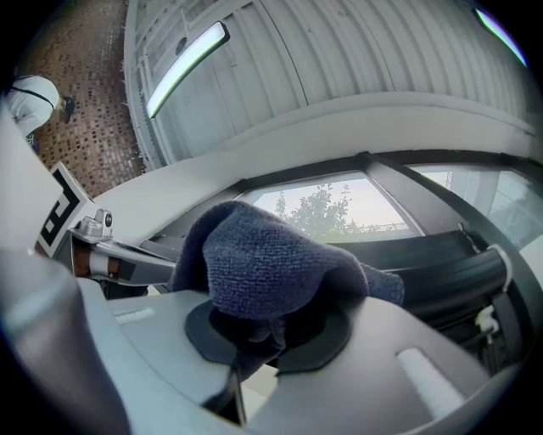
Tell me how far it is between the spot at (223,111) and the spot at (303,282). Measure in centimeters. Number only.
156.9
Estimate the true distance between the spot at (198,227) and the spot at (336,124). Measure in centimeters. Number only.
91.6
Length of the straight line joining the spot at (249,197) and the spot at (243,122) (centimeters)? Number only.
74.4
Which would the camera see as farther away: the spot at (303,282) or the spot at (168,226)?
spot at (168,226)
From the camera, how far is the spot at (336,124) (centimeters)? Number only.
65.0
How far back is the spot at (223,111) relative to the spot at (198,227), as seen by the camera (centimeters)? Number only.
99.5
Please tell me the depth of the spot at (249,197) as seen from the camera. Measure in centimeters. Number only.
107.5
